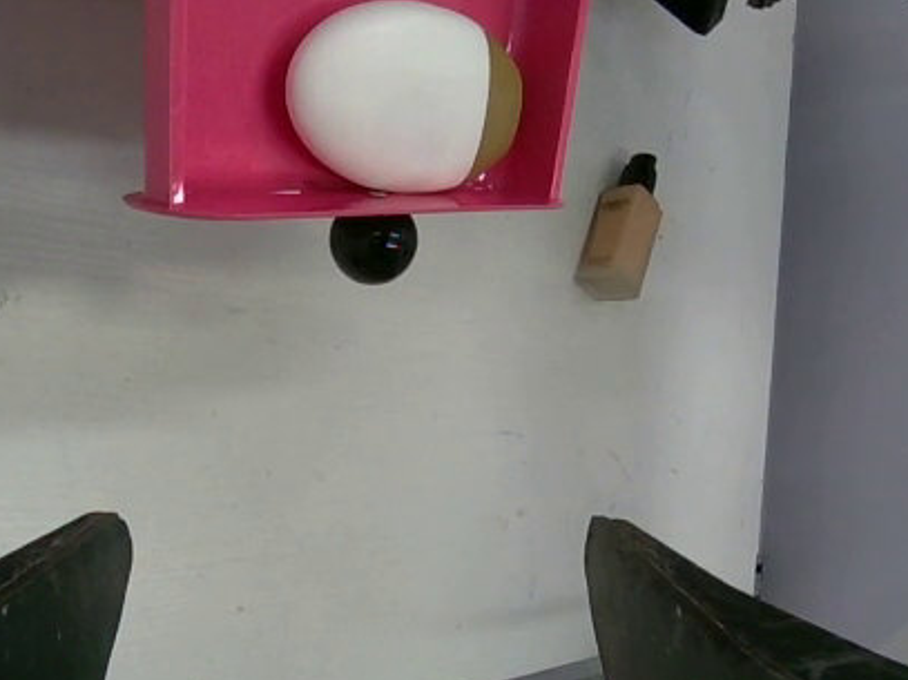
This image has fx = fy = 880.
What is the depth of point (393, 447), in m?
0.471
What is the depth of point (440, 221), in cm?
48.1
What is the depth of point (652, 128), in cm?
61.2
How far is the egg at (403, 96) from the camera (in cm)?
27.6
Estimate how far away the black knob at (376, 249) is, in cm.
29.7
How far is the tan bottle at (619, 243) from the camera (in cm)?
57.9
